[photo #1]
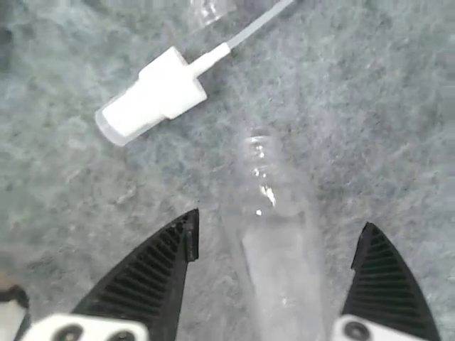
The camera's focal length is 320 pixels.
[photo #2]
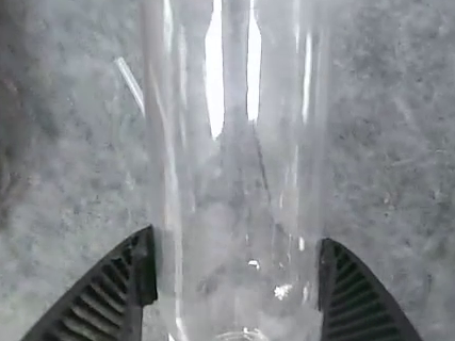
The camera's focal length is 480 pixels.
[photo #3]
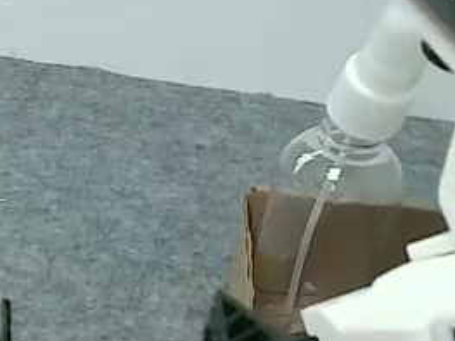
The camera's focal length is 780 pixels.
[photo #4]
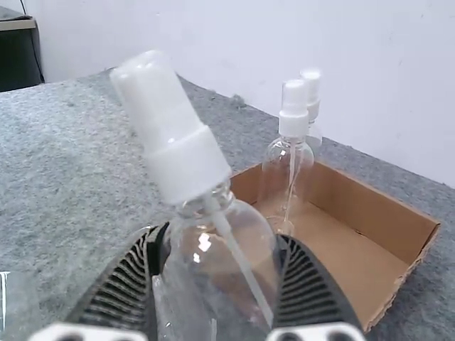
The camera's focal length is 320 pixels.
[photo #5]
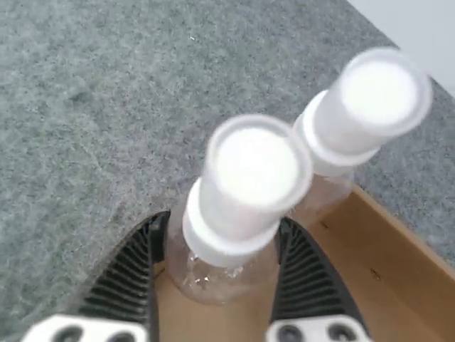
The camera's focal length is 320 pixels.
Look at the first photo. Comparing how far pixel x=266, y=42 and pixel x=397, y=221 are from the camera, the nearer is pixel x=266, y=42.
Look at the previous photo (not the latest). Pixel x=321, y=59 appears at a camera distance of 45.9 centimeters.
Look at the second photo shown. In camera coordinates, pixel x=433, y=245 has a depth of 16.4 centimeters.
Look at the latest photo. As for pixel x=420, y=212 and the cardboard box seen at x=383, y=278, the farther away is pixel x=420, y=212.
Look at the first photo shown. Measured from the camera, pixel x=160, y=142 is 15.1 centimeters away.
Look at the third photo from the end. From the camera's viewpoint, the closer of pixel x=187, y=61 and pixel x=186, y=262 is pixel x=186, y=262.
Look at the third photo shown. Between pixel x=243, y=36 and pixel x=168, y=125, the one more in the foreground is pixel x=168, y=125.
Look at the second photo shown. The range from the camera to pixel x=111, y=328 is 9.9 centimeters.
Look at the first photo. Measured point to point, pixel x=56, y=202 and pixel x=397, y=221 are 17.9 centimeters apart.
